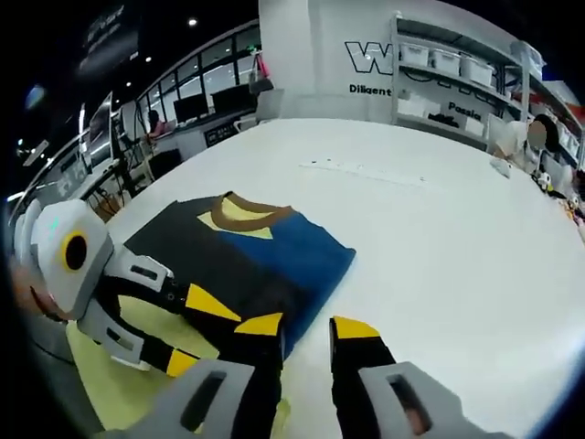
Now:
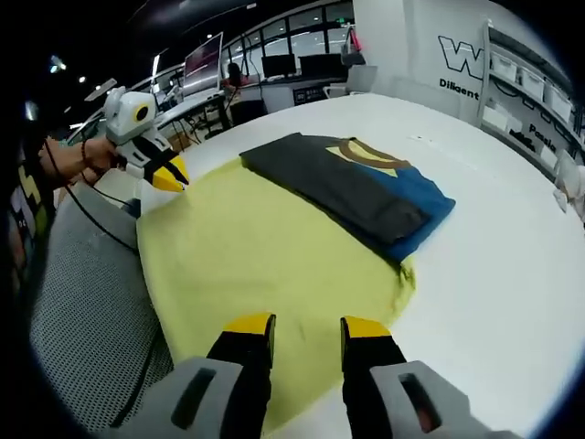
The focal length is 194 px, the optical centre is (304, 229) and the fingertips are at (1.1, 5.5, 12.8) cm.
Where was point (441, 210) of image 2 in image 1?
[332, 275]
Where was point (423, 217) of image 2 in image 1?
[301, 299]
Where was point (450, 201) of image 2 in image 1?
[347, 252]
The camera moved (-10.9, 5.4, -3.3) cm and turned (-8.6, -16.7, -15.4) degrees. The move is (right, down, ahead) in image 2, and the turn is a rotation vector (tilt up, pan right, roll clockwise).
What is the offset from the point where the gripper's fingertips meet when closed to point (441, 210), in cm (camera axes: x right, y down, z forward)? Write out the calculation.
Match in image 1: (332, 275)
Lens distortion: too large to triangulate
Depth by eye: about 20.1 cm
Right of the camera: about 17.4 cm
Down from the camera: about -2.3 cm
From the fingertips = (right, down, depth) - fingertips = (17.4, -2.3, 20.1) - (1.1, 5.5, 12.8) = (16.3, -7.8, 7.3) cm
Would the fingertips close on that exact spot? no
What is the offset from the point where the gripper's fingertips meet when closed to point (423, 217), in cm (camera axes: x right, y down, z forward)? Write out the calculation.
Match in image 1: (301, 299)
Lens distortion: too large to triangulate
Depth by eye: about 19.5 cm
Right of the camera: about 14.0 cm
Down from the camera: about -1.4 cm
From the fingertips = (right, down, depth) - fingertips = (14.0, -1.4, 19.5) - (1.1, 5.5, 12.8) = (12.9, -6.9, 6.7) cm
Would the fingertips close on that exact spot? no
